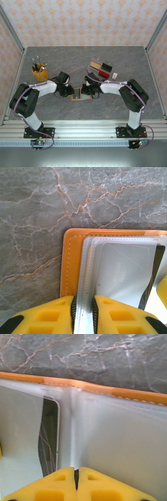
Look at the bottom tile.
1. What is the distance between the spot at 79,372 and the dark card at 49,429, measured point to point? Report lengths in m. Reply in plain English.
The distance separating the spot at 79,372 and the dark card at 49,429 is roughly 0.04 m.
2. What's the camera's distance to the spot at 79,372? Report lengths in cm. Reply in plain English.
Seen from the camera, the spot at 79,372 lies at a depth of 10 cm.
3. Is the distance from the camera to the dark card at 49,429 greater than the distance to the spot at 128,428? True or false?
True
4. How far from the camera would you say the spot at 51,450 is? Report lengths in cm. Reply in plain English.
The spot at 51,450 sits 11 cm from the camera.
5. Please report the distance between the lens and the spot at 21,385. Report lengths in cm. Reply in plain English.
From the viewpoint of this photo, the spot at 21,385 is 12 cm away.
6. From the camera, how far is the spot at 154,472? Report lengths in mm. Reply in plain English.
The spot at 154,472 sits 84 mm from the camera.
